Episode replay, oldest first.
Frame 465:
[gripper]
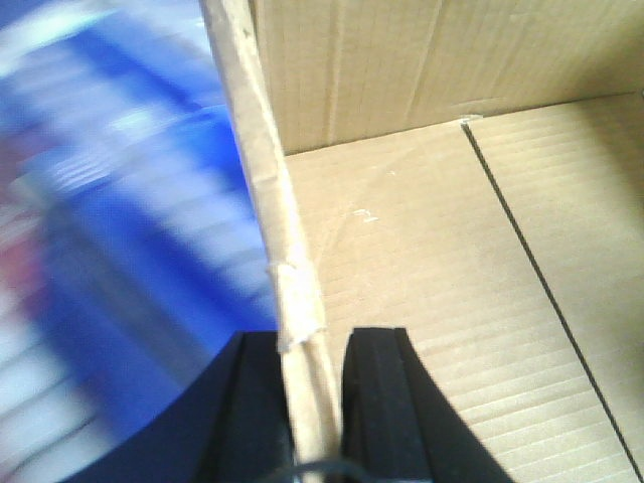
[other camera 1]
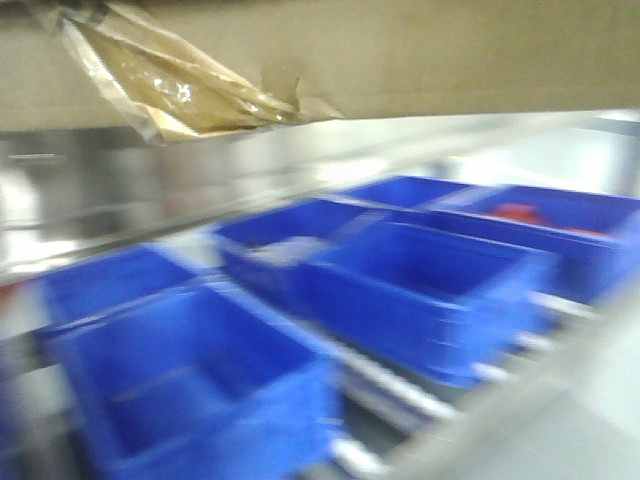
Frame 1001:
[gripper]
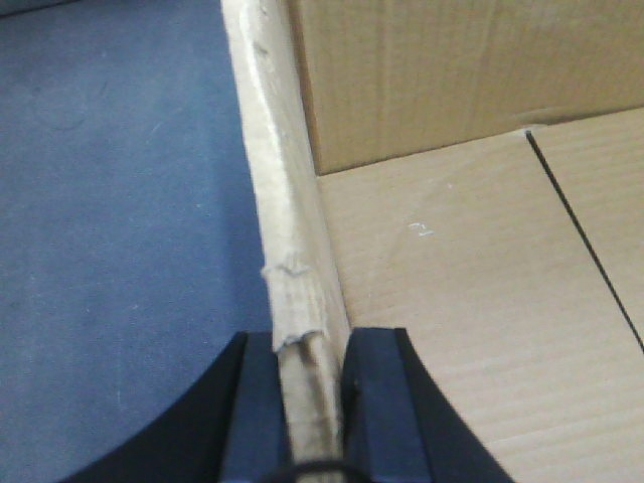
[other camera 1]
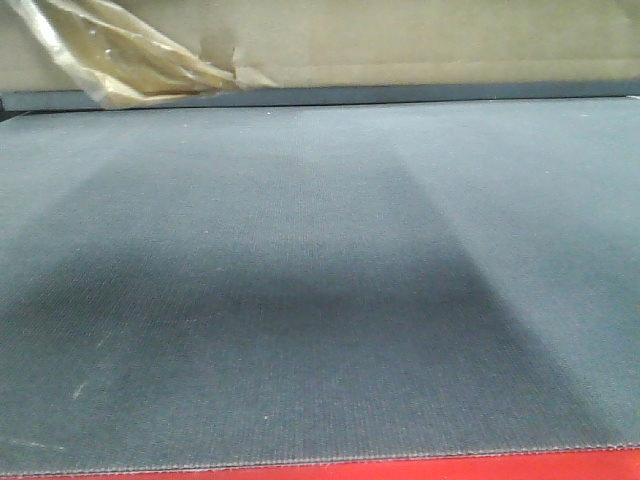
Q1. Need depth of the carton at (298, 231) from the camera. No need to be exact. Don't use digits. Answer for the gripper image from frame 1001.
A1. one hundred three millimetres

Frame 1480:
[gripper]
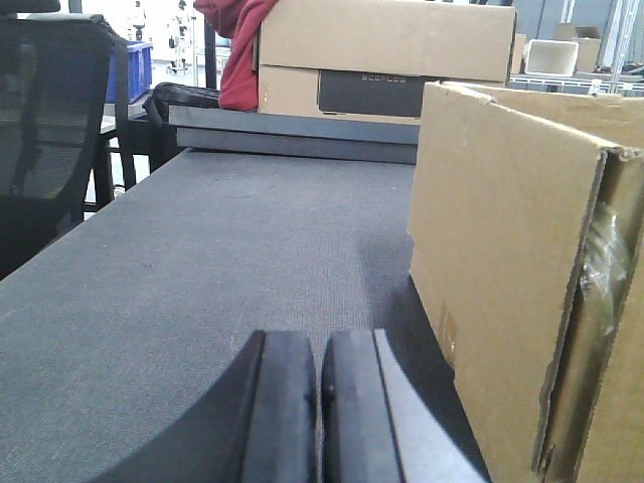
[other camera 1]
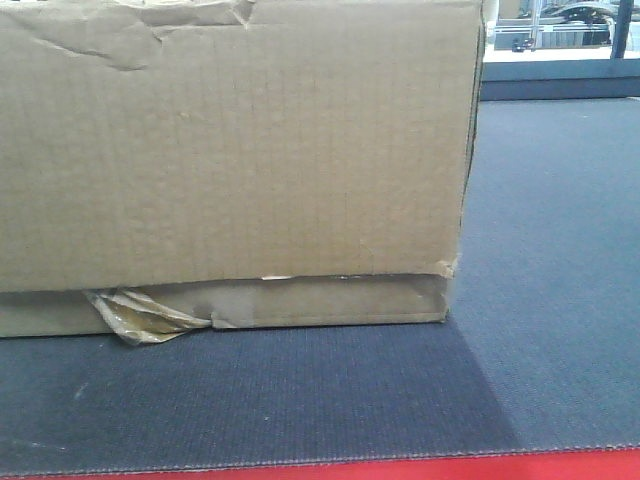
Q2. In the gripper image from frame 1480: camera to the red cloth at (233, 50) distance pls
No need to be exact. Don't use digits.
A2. nine hundred forty-nine millimetres

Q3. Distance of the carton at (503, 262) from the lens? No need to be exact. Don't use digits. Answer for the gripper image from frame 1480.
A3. two hundred fifty-eight millimetres

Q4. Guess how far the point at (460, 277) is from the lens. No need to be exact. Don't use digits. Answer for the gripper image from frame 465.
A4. two hundred ninety-one millimetres

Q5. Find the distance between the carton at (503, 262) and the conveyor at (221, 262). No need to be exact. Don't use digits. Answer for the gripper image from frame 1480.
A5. three hundred thirty-two millimetres

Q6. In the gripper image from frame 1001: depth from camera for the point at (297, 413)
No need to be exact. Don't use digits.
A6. eighty-two millimetres

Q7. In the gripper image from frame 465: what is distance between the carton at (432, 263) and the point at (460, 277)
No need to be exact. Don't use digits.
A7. eighteen millimetres

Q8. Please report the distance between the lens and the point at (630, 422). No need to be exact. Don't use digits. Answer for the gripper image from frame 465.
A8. two hundred sixty millimetres

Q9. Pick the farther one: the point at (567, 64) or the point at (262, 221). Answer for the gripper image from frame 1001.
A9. the point at (567, 64)

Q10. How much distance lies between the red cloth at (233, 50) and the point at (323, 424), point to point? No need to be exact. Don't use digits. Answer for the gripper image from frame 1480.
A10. nine hundred forty-nine millimetres

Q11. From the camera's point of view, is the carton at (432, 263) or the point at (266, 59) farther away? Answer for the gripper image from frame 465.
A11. the carton at (432, 263)

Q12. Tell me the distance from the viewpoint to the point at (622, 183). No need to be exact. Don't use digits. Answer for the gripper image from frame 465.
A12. three hundred twenty-five millimetres

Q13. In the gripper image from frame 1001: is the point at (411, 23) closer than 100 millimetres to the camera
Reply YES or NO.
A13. NO

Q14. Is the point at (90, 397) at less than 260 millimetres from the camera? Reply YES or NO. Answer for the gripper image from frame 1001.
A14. NO

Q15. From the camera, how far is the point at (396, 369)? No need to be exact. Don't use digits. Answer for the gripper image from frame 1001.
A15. eighty-seven millimetres

